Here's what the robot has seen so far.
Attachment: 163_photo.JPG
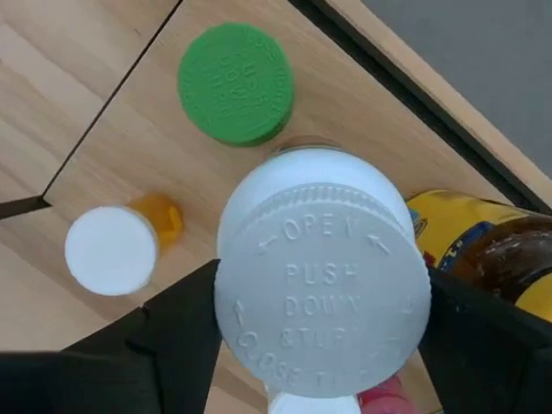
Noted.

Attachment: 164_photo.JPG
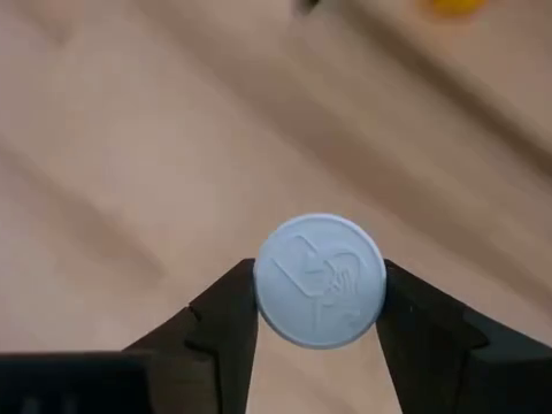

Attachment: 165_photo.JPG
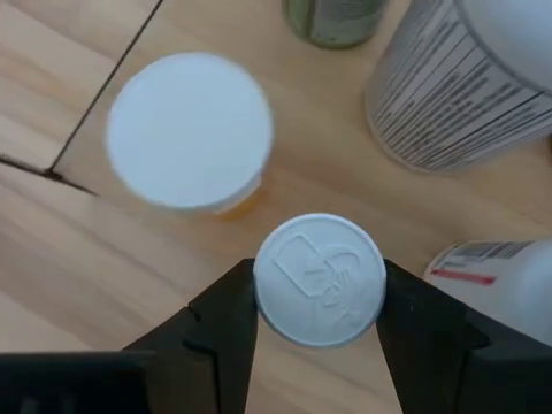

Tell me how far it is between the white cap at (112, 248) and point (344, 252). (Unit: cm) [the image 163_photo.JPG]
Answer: 13.9 centimetres
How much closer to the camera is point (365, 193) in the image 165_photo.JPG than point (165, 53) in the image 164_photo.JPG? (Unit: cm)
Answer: 6.7 centimetres
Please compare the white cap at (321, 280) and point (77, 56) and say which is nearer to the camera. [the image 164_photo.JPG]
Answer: The white cap at (321, 280)
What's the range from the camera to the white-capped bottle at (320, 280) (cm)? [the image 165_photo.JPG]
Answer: 9.4 centimetres
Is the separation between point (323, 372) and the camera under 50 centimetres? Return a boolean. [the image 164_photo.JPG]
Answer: True
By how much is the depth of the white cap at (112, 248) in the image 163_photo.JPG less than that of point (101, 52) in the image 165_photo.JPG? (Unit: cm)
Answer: 4.5 centimetres
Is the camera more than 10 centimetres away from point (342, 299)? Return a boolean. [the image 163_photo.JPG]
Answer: False
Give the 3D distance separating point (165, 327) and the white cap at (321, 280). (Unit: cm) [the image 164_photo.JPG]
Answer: 3.8 centimetres
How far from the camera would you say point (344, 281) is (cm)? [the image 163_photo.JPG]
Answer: 8.3 centimetres
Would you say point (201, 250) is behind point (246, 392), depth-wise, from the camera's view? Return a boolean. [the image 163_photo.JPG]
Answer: False
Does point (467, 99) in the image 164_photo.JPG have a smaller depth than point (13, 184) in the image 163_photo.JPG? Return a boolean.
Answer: True
